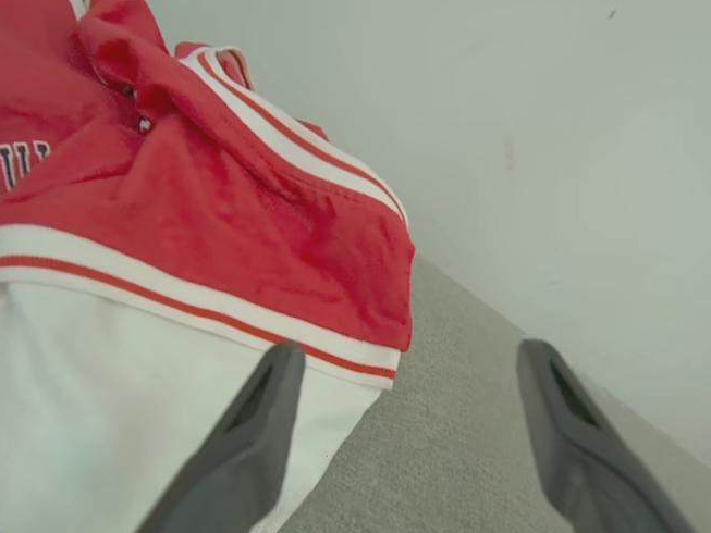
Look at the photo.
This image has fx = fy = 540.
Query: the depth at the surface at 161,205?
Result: Roughly 6.9 inches.
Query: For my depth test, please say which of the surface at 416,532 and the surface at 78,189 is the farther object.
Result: Probably the surface at 416,532.
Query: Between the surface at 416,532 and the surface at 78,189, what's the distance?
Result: Estimated: 6.4 inches.
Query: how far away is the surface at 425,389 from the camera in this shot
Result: Around 9.9 inches.
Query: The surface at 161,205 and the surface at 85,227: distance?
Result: Straight line: 1.0 inches.
